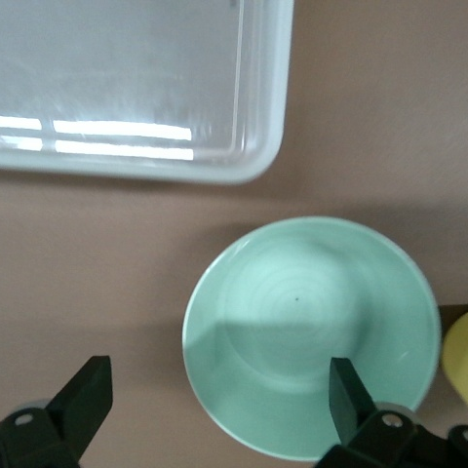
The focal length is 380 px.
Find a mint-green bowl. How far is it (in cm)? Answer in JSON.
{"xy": [304, 292], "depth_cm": 21.5}
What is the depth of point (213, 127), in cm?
20.4
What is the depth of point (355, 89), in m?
0.200
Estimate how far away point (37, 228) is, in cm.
20.9
